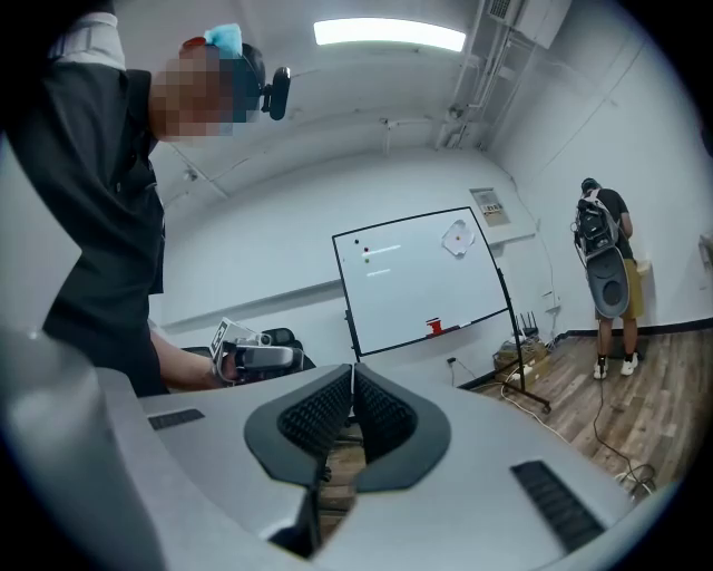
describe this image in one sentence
A fisheye view past a gripper's dark jaws shows a white-walled room with a whiteboard on a stand, a person in dark clothes close by on the left, and another person with a backpack standing at the right.
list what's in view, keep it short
gripper jaws, whiteboard on stand, two people, backpack, ceiling light, cables, wood-look floor
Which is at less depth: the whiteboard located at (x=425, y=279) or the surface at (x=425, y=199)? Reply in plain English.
In the depth comparison of the whiteboard located at (x=425, y=279) and the surface at (x=425, y=199), the closer one is the whiteboard located at (x=425, y=279).
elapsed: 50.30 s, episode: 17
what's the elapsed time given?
50.30 s
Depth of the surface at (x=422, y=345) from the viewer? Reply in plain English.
From the lens, the surface at (x=422, y=345) is about 1.61 metres away.
